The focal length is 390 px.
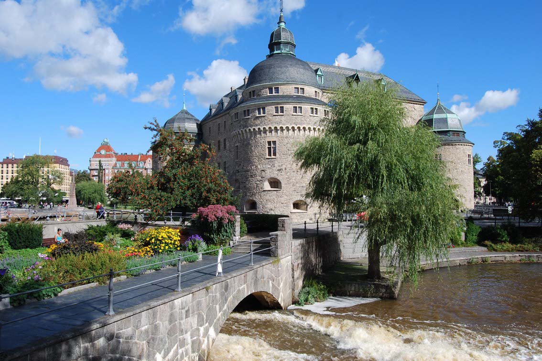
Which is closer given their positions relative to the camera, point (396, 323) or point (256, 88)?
point (396, 323)

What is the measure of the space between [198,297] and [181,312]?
652mm

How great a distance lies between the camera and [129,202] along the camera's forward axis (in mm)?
21562

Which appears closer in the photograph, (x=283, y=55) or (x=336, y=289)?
(x=336, y=289)

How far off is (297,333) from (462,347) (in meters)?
4.41

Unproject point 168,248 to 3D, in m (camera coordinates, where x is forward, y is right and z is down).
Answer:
(14.40, -3.76, 2.49)

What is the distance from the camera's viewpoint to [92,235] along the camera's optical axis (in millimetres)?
17625

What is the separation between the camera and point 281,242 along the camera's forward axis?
43.8 feet

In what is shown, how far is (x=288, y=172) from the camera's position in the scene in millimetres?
33750

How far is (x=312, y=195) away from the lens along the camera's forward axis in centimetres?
1689

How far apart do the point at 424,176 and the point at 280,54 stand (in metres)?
26.1

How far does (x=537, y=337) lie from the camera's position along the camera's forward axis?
11.3m

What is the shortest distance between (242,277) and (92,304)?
4014mm

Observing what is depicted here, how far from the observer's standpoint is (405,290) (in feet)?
54.3

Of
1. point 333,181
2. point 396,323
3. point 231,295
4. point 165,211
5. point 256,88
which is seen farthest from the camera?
point 256,88

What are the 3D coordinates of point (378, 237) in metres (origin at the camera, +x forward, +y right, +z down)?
(14.09, 3.86, 2.04)

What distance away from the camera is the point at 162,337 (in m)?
7.12

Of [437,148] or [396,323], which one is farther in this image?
[437,148]

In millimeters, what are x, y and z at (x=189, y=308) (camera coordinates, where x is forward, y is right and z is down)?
(8016, -1660, 2620)

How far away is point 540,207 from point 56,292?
31129mm

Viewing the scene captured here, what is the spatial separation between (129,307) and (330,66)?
135 ft

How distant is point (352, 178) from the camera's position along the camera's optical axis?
1513 cm

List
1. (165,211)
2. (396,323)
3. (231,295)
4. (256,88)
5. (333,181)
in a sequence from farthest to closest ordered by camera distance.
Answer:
(256,88) → (165,211) → (333,181) → (396,323) → (231,295)
